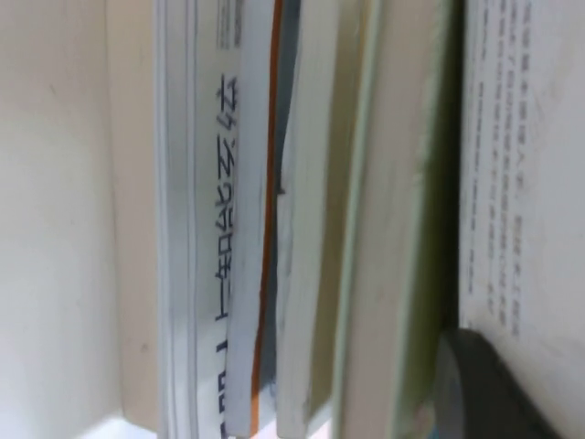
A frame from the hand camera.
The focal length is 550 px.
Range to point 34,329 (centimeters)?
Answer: Around 21.1 centimeters.
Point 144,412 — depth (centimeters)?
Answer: About 24.4 centimeters.
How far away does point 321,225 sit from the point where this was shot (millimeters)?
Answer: I'd estimate 217 millimeters.
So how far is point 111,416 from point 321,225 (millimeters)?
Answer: It comes to 130 millimeters.
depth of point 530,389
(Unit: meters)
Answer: Its depth is about 0.091 meters.
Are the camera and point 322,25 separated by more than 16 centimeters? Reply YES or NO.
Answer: YES.
